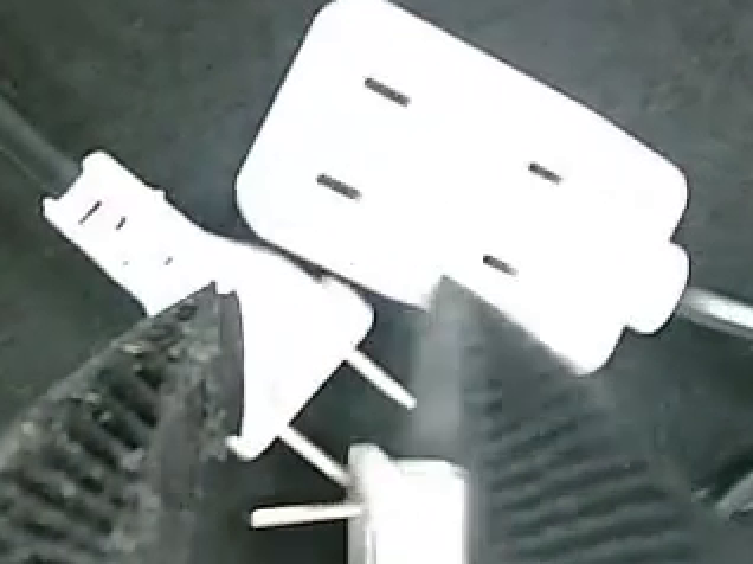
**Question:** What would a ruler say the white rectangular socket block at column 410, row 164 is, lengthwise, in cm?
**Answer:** Around 5 cm long.

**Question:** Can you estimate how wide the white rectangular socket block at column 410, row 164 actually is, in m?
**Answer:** Just about 0.03 m.

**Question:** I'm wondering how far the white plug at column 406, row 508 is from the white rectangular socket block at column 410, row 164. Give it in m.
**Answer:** Close to 0.04 m.

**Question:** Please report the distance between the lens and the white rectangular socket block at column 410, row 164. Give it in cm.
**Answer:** Roughly 12 cm.

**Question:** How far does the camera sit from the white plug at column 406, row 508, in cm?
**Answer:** It's roughly 13 cm from the lens.

